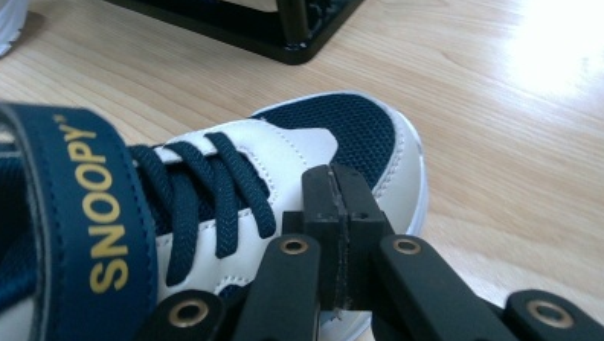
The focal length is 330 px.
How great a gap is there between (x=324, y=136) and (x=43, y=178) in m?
0.079

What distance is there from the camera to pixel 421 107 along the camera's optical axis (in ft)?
0.609

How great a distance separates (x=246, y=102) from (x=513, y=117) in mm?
150

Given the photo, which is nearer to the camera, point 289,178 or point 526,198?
point 289,178

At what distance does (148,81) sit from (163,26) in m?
0.064

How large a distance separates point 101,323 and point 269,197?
52mm

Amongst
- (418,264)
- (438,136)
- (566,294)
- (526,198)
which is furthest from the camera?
(438,136)

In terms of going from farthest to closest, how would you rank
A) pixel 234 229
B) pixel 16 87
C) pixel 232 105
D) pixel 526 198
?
pixel 16 87
pixel 232 105
pixel 526 198
pixel 234 229

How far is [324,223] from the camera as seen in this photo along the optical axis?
0.248 feet

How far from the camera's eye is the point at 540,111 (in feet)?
0.570

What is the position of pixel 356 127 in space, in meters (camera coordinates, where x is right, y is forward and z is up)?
(0.018, 0.110, 0.014)

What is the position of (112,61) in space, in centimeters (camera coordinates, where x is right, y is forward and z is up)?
(-14.3, 24.9, 8.2)

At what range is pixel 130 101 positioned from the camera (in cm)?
22.2

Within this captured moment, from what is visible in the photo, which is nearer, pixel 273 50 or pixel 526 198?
pixel 526 198

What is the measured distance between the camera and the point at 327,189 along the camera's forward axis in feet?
0.291

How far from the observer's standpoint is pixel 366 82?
0.660 feet

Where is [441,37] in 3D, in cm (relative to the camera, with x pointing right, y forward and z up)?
(9.0, 21.4, 8.6)

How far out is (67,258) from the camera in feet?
0.249

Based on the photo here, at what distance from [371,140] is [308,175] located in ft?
0.081

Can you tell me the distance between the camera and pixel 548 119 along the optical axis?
0.559 ft

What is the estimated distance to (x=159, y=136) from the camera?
0.201 m

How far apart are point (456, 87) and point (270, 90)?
0.110 metres
